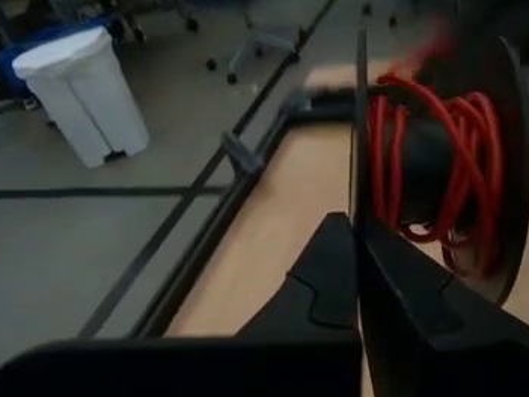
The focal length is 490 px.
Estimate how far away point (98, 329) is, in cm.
156.4
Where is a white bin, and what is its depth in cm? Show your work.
Position in the image: (68, 68)
Edge pixels: (57, 40), (103, 158)
Apparent span = √((103 - 57)² + (158 - 40)²) = 127 px
True span ≈ 61.1 cm
Distance = focal length · true span / apparent span = 490 · 61.1 / 127 = 235.7 cm
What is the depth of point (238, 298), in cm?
45.2
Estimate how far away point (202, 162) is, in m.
2.264
